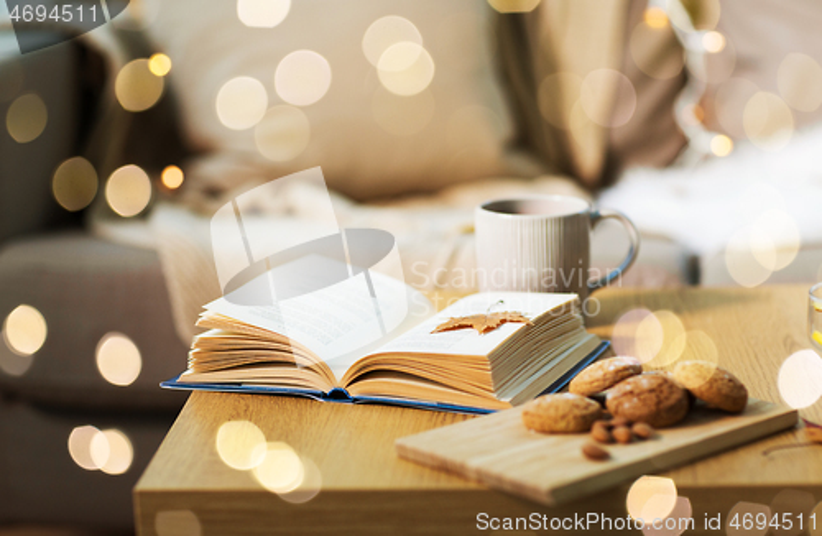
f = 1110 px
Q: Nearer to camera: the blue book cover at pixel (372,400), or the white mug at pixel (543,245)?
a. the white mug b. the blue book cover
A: b.
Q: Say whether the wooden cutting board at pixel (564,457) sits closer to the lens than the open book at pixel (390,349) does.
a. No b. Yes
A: b.
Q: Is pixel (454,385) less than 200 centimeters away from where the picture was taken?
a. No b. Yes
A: b.
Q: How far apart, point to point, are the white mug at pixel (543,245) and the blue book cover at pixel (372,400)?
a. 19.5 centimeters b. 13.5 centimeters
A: a.
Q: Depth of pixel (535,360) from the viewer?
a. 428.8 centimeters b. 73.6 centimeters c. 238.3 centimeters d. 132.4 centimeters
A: b.
